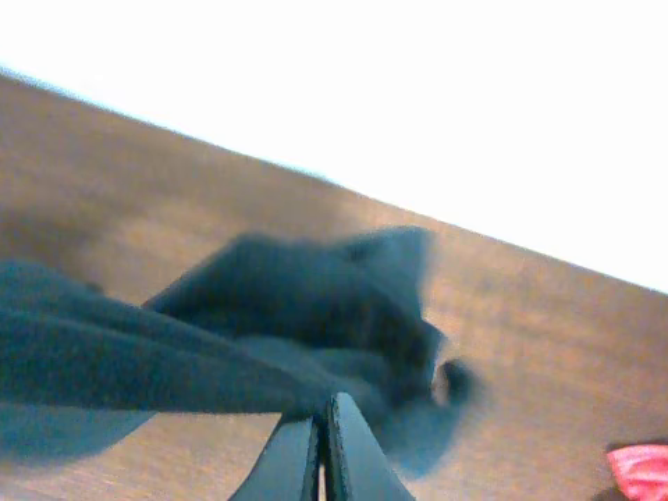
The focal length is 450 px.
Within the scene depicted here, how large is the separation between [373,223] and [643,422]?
0.345 m

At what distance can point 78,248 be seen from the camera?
434 millimetres

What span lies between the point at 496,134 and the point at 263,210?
0.796ft

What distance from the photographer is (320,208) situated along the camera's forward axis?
50.0 cm

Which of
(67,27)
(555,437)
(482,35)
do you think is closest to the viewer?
(482,35)

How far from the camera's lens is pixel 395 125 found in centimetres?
42.0

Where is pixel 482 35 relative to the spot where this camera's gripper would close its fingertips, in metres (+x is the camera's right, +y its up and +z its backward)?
(0.107, 0.186, -0.223)

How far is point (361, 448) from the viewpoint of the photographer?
0.220ft

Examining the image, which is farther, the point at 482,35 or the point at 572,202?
the point at 572,202

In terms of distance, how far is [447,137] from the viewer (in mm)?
416

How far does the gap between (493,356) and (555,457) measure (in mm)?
107

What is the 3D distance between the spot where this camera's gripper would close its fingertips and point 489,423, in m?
0.398

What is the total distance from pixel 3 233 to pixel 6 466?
0.213 metres

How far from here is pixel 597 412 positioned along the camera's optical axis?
0.463 meters

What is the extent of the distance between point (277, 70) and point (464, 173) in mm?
205

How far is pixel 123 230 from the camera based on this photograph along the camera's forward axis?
450 mm

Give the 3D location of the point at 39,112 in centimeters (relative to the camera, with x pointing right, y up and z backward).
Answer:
(-32.5, 15.3, -48.6)

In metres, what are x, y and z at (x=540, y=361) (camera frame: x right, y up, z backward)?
(0.215, -0.115, -0.474)

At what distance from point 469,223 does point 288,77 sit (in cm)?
26.4

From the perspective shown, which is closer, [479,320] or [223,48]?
[223,48]

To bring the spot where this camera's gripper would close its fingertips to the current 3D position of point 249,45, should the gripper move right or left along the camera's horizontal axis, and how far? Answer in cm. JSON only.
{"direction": "left", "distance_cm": 6.8}

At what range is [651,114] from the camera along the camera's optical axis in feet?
1.112

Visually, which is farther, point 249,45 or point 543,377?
point 543,377

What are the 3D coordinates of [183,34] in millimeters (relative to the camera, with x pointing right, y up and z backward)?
(-130, 187, -384)

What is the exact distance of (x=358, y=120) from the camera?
0.424m

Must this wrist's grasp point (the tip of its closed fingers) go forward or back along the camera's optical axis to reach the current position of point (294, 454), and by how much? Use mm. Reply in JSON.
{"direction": "back", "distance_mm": 30}

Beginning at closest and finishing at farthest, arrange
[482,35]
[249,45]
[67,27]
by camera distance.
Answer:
[482,35]
[249,45]
[67,27]
